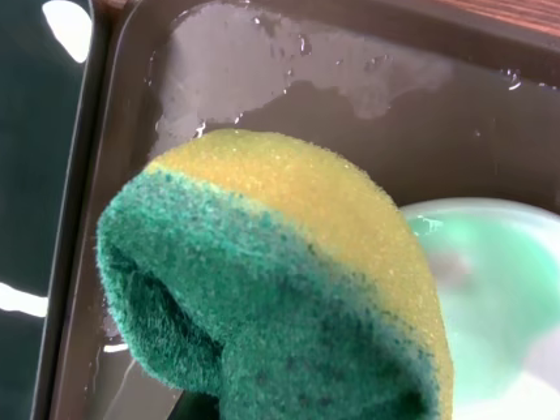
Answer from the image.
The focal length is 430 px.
What is the true 3D distance from the spot at pixel (542, 376) to the spot at pixel (419, 175)?
0.122 m
Along the viewing direction, how far away is the spot at pixel (542, 376)?
0.216 m
In the actual world, the spot at pixel (120, 364) is how far from the spot at pixel (30, 21)?
0.163 m
What's the depth to the spot at pixel (30, 21)?
0.168 m
